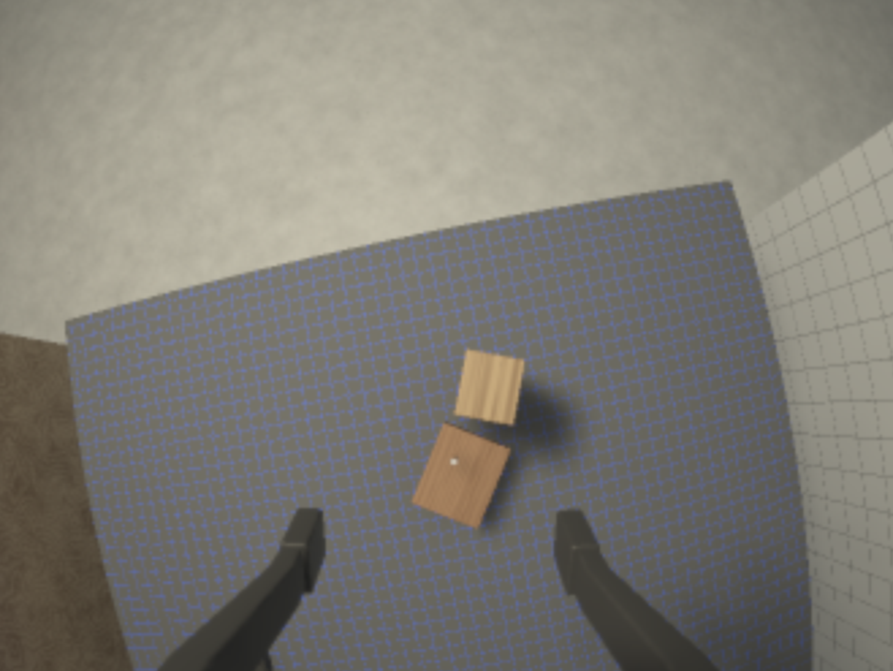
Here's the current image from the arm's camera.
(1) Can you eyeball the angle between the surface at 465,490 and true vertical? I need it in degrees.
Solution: about 90 deg
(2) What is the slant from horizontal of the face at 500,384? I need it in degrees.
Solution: about 0 deg
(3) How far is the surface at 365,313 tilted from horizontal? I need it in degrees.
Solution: about 0 deg
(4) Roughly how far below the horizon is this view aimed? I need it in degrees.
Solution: about 83 deg
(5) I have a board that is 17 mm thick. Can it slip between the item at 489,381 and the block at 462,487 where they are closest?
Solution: no
